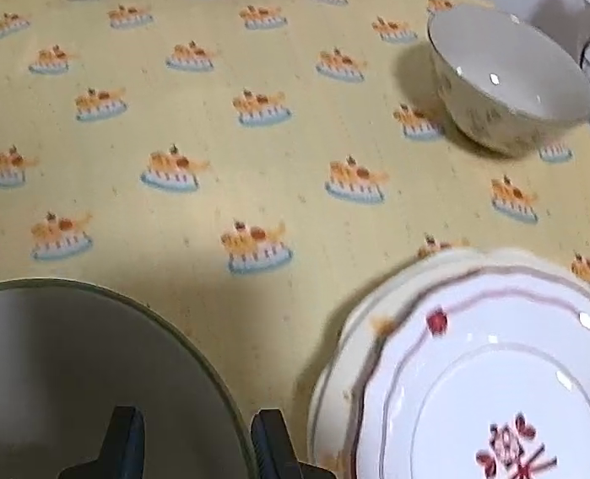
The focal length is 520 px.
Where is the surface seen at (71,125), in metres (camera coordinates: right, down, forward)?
(-0.154, -0.084, 0.338)

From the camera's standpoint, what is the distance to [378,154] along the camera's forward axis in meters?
0.348

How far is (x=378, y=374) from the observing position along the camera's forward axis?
21.0cm

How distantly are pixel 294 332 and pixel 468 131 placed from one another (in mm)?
184

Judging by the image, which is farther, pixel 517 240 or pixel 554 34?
pixel 554 34

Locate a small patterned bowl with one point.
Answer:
[506, 82]

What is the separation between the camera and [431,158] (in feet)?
1.157

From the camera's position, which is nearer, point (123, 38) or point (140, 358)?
point (140, 358)

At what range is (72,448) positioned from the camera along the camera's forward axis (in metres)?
0.135

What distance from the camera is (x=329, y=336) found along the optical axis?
271 millimetres

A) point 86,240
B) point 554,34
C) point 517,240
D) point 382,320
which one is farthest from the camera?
point 554,34

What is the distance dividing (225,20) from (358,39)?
0.113 metres

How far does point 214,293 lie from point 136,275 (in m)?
0.046

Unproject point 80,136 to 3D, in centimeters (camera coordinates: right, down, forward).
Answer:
(-14.5, -7.4, 33.2)

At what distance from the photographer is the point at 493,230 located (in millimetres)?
325

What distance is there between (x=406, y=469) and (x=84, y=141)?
0.282m

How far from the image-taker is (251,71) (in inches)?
15.07

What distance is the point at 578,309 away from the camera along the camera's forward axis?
0.242 meters
